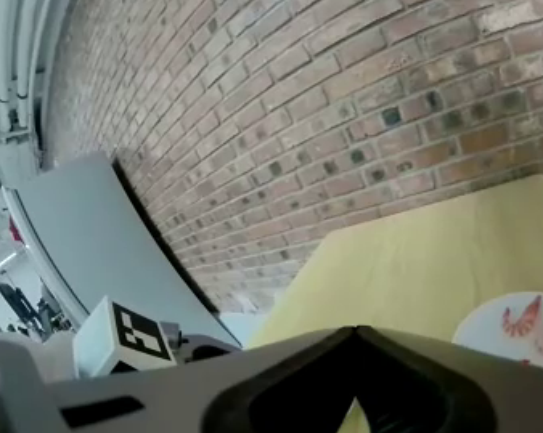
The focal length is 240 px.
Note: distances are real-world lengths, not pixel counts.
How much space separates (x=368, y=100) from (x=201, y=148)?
62.2 cm

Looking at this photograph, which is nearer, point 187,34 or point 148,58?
point 187,34

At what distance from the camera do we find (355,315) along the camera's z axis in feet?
1.161

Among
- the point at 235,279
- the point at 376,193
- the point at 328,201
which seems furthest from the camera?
the point at 235,279

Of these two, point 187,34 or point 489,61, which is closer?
point 489,61

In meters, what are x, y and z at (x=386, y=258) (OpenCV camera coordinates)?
(0.222, 0.088, 0.435)

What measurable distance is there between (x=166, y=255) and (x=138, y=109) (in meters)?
0.876

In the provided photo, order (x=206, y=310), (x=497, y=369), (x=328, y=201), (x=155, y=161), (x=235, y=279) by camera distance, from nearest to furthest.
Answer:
(x=497, y=369)
(x=328, y=201)
(x=155, y=161)
(x=235, y=279)
(x=206, y=310)

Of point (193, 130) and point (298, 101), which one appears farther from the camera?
point (193, 130)

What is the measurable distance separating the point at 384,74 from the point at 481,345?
1.770 feet

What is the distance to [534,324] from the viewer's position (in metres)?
0.138

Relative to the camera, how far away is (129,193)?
1.465 metres

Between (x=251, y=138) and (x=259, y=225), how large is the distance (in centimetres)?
32.1

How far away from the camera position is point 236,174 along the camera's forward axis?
853mm

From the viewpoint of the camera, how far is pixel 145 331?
0.207 meters

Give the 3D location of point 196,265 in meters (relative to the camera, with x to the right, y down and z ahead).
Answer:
(-0.419, 0.268, 1.383)

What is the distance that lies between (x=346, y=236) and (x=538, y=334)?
0.523 meters

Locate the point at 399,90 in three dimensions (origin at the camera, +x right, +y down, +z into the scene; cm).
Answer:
(26.7, -28.6, 44.2)

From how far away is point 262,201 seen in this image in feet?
2.771

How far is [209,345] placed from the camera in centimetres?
28.8

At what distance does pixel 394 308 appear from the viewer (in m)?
0.312

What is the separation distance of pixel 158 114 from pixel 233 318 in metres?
1.134

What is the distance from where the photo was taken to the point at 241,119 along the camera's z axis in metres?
0.730
